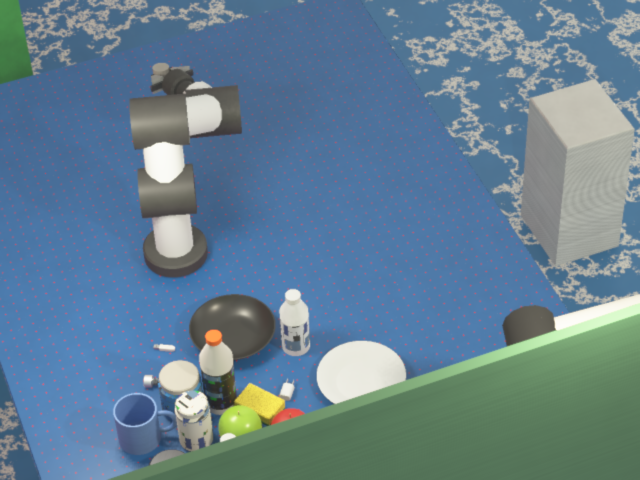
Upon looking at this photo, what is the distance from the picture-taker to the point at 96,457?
331.9 centimetres

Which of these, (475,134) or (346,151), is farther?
(475,134)

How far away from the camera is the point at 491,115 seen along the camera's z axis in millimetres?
5066

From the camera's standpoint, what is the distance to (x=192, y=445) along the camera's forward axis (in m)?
3.30

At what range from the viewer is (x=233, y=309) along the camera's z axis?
11.668 feet

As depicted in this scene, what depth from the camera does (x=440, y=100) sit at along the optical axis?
16.795 ft

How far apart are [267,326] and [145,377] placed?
275 mm

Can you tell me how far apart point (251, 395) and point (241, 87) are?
3.131 feet

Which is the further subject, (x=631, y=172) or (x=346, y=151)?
(x=631, y=172)

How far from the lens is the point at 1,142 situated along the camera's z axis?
155.58 inches

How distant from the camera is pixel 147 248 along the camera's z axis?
143.87 inches

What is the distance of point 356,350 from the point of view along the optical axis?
3466 millimetres

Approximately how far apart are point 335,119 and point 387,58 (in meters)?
0.25

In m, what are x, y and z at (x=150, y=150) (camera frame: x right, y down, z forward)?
(-0.344, -0.181, 3.479)

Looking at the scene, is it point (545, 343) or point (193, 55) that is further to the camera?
point (193, 55)

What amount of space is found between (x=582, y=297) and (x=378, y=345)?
1240 mm

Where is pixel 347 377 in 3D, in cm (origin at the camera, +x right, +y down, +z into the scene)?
(5.5, 27.5, 343.2)
